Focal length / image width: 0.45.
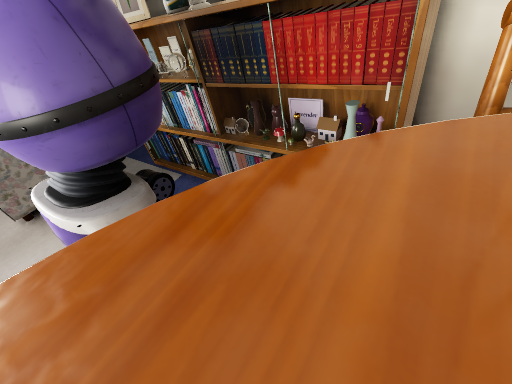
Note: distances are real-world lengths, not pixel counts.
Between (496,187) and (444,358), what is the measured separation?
0.128 metres

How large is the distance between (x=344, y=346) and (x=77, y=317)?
0.160 metres

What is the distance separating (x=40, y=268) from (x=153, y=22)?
104.3 centimetres

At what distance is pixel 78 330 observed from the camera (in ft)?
0.482

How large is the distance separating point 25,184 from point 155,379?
187.6 centimetres

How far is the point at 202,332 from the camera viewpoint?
132 mm

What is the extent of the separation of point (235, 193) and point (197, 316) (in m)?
0.105

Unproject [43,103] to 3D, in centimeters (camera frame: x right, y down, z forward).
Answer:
(-33.8, -14.1, 38.4)

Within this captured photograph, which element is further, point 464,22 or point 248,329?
point 464,22

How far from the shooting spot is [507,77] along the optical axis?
1.080ft

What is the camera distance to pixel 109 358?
0.131m

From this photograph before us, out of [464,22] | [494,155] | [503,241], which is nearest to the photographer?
[503,241]

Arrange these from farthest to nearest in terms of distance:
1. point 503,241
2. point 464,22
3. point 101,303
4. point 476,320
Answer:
point 464,22 > point 101,303 > point 503,241 > point 476,320

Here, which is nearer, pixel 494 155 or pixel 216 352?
pixel 216 352

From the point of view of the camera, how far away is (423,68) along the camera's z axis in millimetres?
714

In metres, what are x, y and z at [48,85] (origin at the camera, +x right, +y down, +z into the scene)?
(-0.325, -0.167, 0.378)

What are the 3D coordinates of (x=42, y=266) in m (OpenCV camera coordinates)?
(-0.172, 0.060, 0.194)

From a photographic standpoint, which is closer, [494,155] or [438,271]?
[438,271]

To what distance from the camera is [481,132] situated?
212mm

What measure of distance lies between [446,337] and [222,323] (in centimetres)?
10.7

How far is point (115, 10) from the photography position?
45.8cm

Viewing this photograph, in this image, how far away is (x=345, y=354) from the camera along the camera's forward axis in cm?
11.2

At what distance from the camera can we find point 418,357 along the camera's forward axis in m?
0.106
